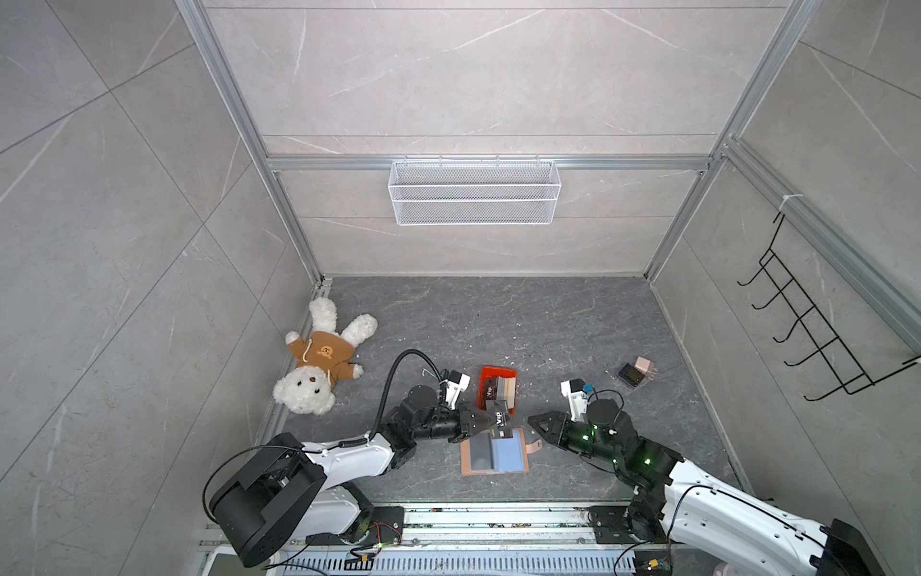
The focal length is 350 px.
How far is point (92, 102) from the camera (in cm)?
52.3
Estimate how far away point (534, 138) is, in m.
0.901
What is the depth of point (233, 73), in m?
0.787
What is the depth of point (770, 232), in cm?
77.1
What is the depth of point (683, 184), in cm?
100.5
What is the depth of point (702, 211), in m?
1.032
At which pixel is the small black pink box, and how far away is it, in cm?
(633, 374), 96.7 cm
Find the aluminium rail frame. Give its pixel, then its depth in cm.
(454, 539), 74.2 cm
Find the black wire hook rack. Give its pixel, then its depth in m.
(852, 377), 0.591 m
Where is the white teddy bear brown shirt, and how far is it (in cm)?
(325, 355), 93.2 cm
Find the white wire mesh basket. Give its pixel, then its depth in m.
(421, 197), 0.903 m
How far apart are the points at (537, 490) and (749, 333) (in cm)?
64.3
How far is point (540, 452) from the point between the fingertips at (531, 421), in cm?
11.7
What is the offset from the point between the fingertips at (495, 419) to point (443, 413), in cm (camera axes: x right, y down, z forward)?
-11.1, -3.0, -5.1
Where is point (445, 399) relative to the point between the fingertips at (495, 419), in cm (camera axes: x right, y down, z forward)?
-10.9, -5.5, -3.6
